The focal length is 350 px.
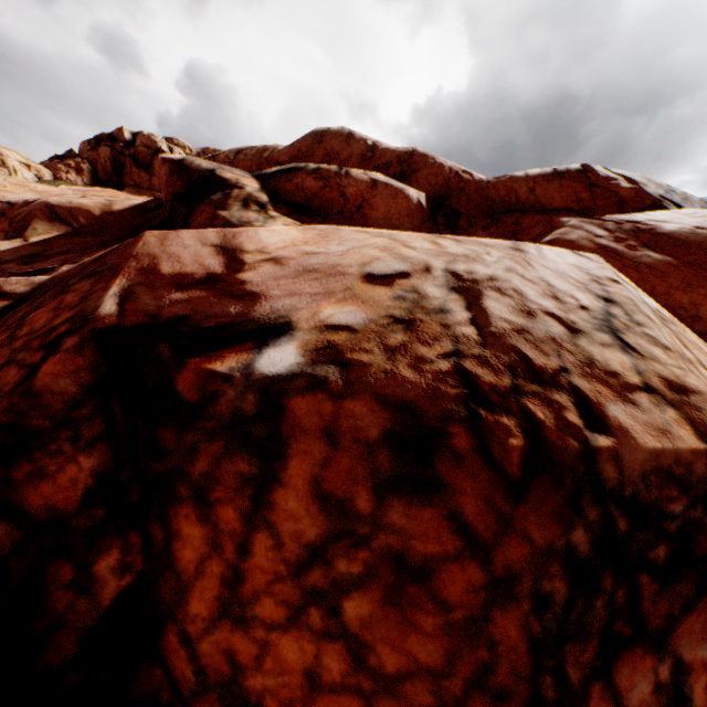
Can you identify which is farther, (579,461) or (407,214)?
(407,214)

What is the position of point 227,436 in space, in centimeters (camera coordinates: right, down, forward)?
(-98, 64, 273)

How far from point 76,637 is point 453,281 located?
4.79 meters

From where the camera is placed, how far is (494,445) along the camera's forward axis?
2305mm

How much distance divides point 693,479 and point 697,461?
0.53ft

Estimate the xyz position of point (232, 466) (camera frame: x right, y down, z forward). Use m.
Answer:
(-0.94, 0.88, 2.74)

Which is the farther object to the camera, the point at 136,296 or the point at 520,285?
the point at 520,285

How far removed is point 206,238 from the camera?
439 cm

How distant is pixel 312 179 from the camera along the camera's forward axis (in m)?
13.9

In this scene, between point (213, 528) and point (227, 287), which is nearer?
point (213, 528)

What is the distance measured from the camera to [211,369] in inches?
107

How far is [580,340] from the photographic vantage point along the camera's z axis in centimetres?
355

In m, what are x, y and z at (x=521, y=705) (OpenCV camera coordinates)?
(1.05, 2.20, 2.21)

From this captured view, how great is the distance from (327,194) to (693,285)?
12.3m

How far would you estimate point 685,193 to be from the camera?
15445 millimetres

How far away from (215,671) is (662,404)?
14.3ft

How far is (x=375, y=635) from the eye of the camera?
2.37 meters

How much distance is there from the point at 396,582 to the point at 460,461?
926 millimetres

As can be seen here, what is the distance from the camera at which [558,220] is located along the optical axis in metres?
13.4

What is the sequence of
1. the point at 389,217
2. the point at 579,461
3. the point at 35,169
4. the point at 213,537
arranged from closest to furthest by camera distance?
1. the point at 579,461
2. the point at 213,537
3. the point at 389,217
4. the point at 35,169

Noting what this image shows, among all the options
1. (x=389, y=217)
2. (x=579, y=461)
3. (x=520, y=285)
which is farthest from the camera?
(x=389, y=217)

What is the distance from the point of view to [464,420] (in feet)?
7.80

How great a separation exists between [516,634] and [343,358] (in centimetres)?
215
